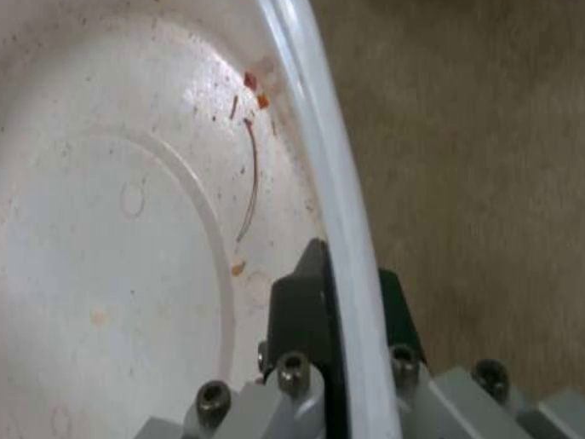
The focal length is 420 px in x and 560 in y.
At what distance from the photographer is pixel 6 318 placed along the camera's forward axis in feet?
0.62

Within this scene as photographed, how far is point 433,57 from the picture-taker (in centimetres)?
65.8

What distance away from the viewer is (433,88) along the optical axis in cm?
66.3

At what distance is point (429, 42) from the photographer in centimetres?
65.6

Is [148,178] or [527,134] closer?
[148,178]

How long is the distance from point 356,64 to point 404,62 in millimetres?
79

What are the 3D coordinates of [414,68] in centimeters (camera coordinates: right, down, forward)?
(19.5, -18.0, 66.9)

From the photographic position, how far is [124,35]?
0.18 m

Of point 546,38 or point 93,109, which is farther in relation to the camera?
point 546,38

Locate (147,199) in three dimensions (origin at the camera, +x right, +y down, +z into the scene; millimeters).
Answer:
(-63, -6, 182)

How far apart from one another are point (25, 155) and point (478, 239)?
64.9cm

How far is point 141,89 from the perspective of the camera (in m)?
0.18

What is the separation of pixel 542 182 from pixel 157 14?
0.64 m

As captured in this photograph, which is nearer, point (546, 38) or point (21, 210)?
point (21, 210)

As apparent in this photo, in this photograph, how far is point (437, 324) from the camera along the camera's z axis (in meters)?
0.72

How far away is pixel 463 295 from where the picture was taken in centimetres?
69.4

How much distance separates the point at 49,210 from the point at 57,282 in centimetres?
2.4

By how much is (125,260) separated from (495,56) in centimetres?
61.9

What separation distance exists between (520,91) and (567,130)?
79 millimetres

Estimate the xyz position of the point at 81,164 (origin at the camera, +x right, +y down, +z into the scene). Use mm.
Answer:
(-94, -18, 186)

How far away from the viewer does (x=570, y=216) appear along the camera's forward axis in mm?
630
